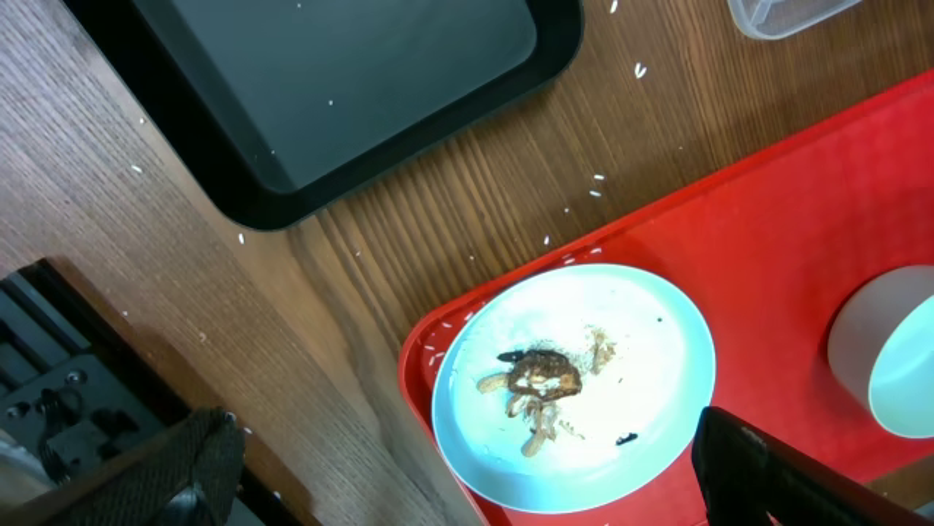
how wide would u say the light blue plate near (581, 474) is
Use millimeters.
That'd be about 183 mm.
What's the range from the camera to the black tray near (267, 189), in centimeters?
25.2 cm.
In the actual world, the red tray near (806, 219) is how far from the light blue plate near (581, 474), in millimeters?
Roughly 227 mm.
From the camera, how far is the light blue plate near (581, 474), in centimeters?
Approximately 33.7 cm.
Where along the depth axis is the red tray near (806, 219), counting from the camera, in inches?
Estimated at 11.9 in.
